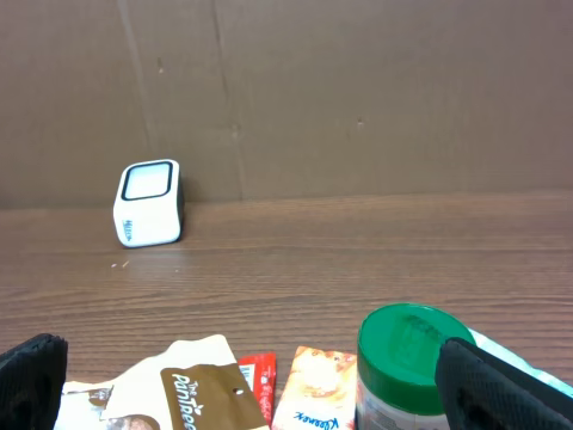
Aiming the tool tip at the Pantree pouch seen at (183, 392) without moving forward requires 0.052 m left and 0.167 m down.
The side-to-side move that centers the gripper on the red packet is 0.003 m right.
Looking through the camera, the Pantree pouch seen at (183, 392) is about 0.284 m away.
